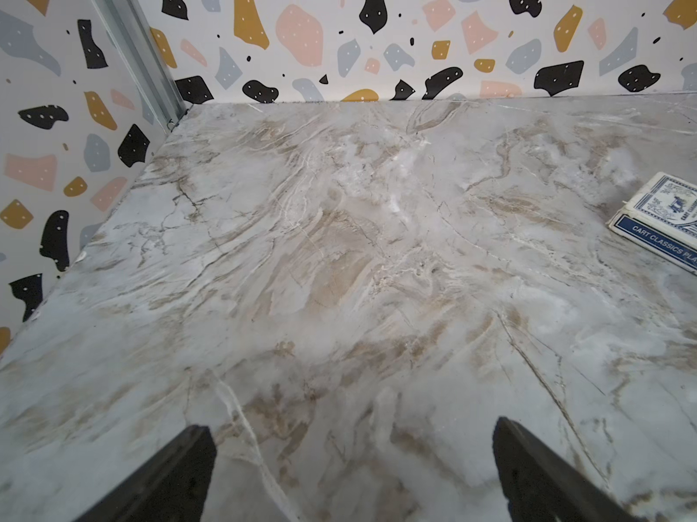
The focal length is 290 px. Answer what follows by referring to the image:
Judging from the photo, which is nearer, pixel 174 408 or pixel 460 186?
pixel 174 408

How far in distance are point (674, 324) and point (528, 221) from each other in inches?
4.16

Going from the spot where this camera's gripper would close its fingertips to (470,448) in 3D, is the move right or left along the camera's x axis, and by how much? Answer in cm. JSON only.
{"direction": "right", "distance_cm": 6.0}

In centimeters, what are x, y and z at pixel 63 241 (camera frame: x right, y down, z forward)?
(-28.3, -1.8, 29.8)

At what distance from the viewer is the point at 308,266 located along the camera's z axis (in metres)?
0.22

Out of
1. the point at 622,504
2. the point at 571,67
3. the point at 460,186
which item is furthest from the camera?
the point at 571,67

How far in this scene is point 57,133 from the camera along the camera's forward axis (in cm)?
30.3

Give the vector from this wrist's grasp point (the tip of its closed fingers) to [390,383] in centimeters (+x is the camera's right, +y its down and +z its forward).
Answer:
(2.3, 1.3, 7.5)

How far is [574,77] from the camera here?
0.38 metres

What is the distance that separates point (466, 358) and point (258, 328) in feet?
0.44

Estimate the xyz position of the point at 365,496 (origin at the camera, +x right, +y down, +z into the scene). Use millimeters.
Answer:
(8, 106, 137)

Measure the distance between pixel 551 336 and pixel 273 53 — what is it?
41.0cm

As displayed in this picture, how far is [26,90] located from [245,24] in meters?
0.22

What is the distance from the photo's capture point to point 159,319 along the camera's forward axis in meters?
0.20

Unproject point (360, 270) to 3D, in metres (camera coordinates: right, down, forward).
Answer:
(0.009, 0.007, 0.219)

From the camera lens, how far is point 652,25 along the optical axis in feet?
1.11

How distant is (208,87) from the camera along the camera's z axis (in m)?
0.41

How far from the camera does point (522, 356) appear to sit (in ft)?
0.56

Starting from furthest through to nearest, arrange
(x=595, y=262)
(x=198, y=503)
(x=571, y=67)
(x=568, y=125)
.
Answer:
(x=571, y=67) > (x=568, y=125) > (x=595, y=262) > (x=198, y=503)

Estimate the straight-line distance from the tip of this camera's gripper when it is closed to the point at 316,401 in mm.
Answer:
77

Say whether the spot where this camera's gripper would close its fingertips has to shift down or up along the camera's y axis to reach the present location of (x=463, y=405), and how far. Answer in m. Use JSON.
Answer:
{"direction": "down", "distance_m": 0.021}

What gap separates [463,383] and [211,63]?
445 millimetres

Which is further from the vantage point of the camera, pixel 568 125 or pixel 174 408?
pixel 568 125

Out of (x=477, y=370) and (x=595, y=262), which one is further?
(x=595, y=262)

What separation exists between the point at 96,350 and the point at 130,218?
12.5 cm

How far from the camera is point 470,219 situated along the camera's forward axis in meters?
0.24

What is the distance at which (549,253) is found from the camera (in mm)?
216
